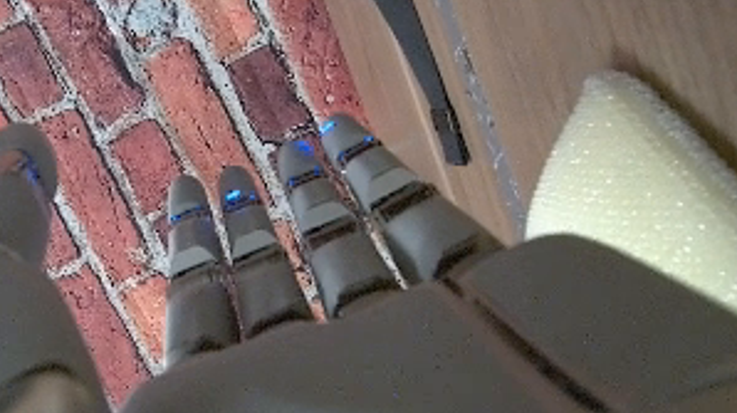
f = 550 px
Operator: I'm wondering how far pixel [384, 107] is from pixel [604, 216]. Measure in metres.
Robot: 0.309
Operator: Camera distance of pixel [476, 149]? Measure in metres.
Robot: 0.348
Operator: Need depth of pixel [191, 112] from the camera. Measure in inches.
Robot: 21.3
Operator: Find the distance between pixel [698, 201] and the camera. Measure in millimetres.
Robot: 176
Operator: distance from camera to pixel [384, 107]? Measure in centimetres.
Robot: 49.6
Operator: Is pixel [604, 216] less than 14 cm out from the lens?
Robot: no
